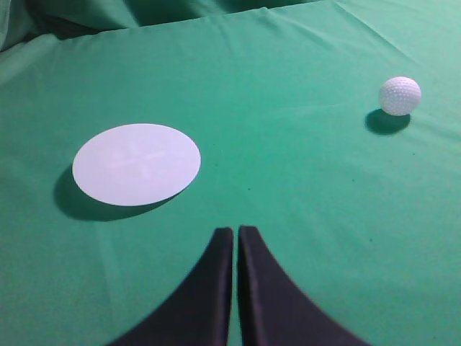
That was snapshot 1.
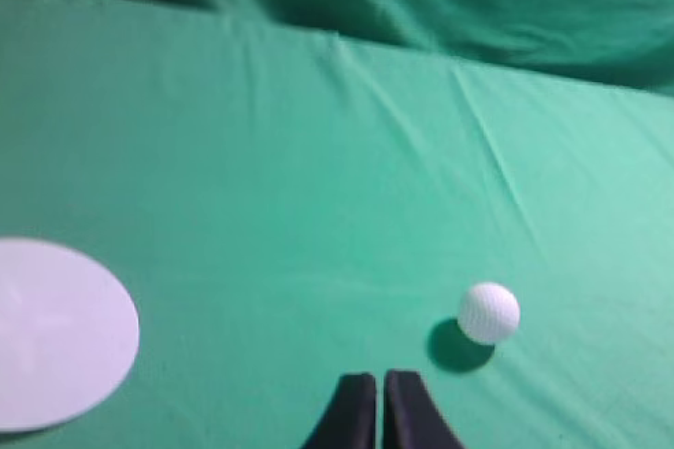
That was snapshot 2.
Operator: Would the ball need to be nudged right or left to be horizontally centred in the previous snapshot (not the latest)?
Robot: Left
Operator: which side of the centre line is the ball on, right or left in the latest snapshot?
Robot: Right
